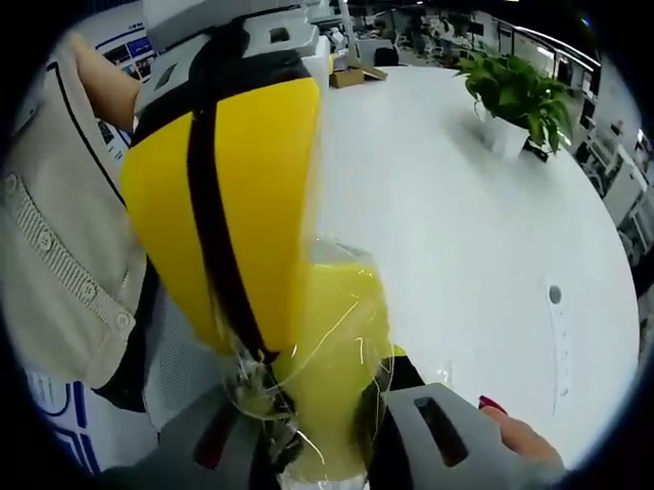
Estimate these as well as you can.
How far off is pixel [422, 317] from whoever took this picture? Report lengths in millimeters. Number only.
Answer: 299
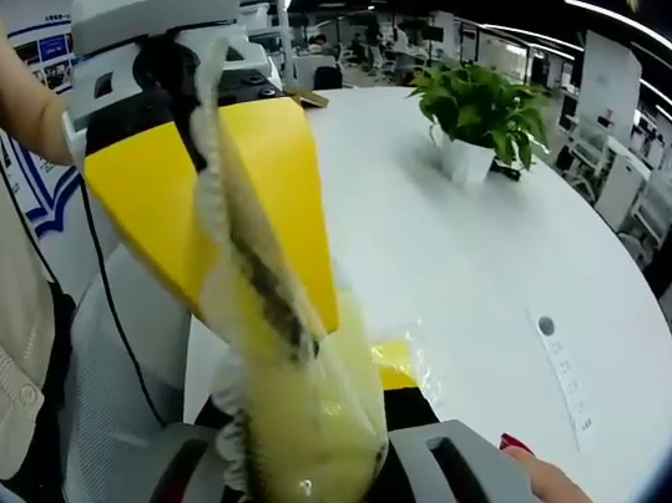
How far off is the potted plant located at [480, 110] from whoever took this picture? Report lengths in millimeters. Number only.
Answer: 455
